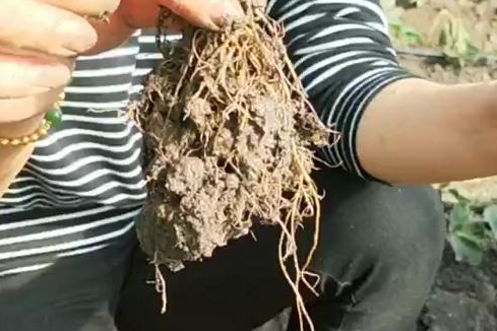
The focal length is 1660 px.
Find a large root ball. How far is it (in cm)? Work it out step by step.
Pixel: (226, 140)
Edges: (195, 260), (256, 6)
Size in the image = √((256 - 195)² + (260 - 6)²) = 261 px
Actual size ≈ 11.3 cm
Distance = focal length × actual size / size in the image = 1660 × 11.3 / 261 = 71.9 cm
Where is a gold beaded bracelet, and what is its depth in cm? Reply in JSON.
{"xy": [27, 138], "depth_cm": 69.1}
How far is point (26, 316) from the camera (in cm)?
81.1
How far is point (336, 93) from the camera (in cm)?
84.4
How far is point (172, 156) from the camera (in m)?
0.707
